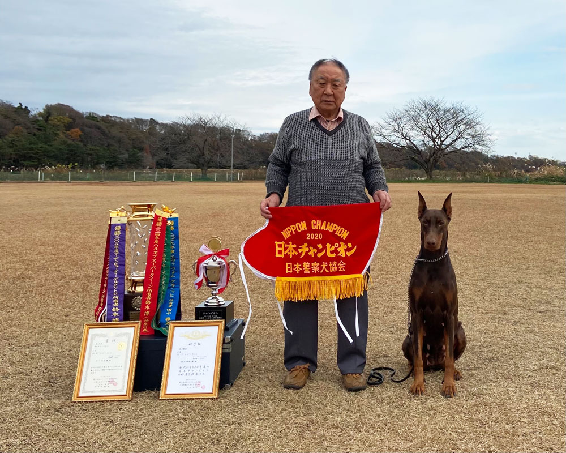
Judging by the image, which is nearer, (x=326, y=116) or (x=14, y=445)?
(x=14, y=445)

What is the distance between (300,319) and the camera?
11.8 ft

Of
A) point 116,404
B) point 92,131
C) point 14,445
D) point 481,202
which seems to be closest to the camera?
point 14,445

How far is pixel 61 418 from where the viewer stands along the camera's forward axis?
301 cm

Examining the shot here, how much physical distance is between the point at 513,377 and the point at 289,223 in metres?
1.96

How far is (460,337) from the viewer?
3.46 m

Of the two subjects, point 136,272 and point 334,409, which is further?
point 136,272

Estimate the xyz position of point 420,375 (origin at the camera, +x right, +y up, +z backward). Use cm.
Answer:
(93, -100, -335)

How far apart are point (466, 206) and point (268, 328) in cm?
1573

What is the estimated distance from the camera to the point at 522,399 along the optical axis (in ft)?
10.5

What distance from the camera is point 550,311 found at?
5375 millimetres

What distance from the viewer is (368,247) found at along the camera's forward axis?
3.50 m

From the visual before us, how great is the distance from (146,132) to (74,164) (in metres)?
18.1

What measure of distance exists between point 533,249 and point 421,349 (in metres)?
7.10

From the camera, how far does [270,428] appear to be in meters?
2.88

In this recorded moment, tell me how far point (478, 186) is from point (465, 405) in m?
39.9

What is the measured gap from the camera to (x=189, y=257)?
8.63 metres

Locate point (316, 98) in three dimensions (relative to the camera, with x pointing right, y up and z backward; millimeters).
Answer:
(228, 884, -3430)

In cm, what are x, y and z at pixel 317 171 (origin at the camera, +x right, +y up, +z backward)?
(24, 38, -345)

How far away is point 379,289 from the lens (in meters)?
6.50

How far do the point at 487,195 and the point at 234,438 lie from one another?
85.8 feet

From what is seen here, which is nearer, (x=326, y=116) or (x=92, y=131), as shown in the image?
(x=326, y=116)

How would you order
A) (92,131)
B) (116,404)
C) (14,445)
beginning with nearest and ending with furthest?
(14,445) → (116,404) → (92,131)
